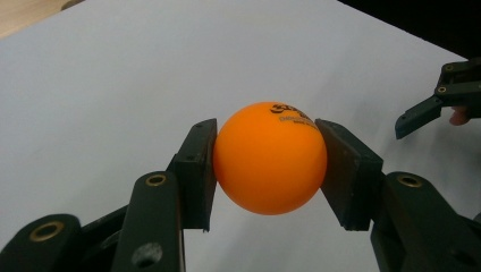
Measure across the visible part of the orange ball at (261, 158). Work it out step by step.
Real span ≈ 4.0 cm
Opposite edges: (213, 158), (326, 158)
Span in the image = 326 - 213 = 113 px
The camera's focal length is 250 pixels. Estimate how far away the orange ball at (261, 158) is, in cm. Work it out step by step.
Depth = focal length * real span / span in the image = 250 * 4.0 / 113 = 8.8 cm
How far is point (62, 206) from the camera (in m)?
0.173
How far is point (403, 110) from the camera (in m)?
0.272
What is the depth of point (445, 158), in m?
0.246
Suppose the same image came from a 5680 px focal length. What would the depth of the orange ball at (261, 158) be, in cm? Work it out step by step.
Depth = focal length * real span / span in the image = 5680 * 4.0 / 113 = 201.1 cm
